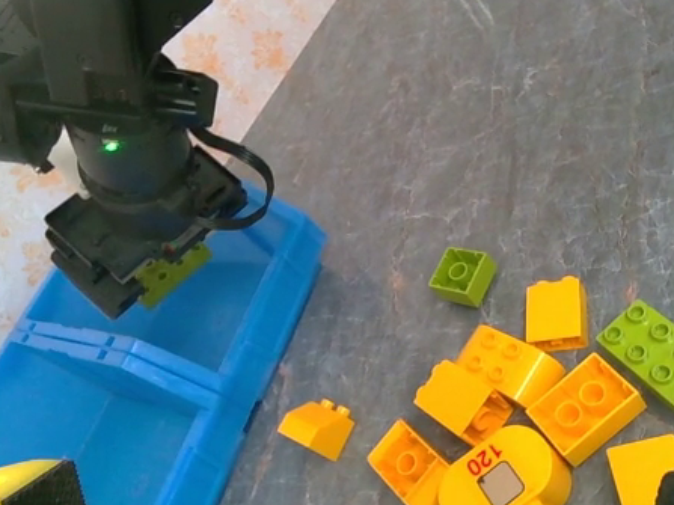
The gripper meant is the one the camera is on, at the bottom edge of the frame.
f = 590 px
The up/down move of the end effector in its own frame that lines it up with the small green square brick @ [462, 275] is 4.2 in down.
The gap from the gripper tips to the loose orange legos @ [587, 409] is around 9.3 in.
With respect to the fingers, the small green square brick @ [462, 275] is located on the right.
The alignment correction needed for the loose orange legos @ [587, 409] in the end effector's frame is 4.3 in right and 4.7 in down.
